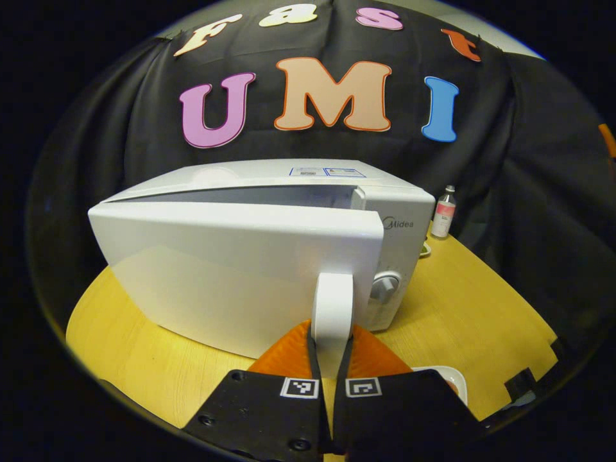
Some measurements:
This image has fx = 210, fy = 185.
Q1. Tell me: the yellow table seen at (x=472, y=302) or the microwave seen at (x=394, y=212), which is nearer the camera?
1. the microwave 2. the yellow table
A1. 1. the microwave

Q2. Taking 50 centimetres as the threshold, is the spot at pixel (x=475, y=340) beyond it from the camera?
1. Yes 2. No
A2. 2. No

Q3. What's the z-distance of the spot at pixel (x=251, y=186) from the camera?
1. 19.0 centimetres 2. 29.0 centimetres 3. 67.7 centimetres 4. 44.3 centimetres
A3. 1. 19.0 centimetres

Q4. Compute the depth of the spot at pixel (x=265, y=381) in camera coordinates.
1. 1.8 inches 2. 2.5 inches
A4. 2. 2.5 inches

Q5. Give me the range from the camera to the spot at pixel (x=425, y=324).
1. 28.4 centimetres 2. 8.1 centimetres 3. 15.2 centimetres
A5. 1. 28.4 centimetres

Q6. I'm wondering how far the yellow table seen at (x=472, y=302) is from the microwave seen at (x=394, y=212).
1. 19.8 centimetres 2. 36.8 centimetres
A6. 2. 36.8 centimetres

